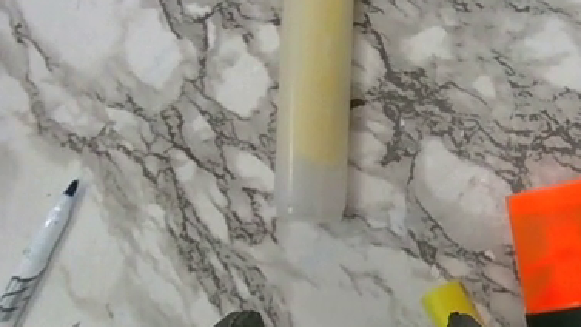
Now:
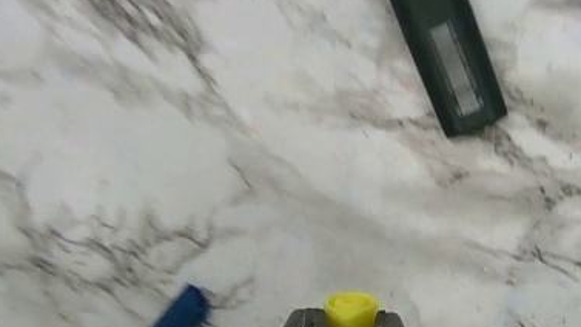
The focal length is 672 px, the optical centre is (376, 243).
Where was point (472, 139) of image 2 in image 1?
out of view
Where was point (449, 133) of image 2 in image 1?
out of view
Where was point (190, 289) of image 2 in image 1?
out of view
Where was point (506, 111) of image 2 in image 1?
out of view
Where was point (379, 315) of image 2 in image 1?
moved
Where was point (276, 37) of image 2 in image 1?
out of view
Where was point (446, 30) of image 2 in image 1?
out of view
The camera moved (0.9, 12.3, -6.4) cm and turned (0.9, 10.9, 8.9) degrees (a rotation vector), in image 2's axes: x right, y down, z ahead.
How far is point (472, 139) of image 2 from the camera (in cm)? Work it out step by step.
In image 1: out of view, so can't triangulate
Depth by eye ≈ 25.1 cm
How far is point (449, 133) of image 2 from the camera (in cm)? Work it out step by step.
In image 1: out of view, so can't triangulate
Depth by eye ≈ 24.4 cm
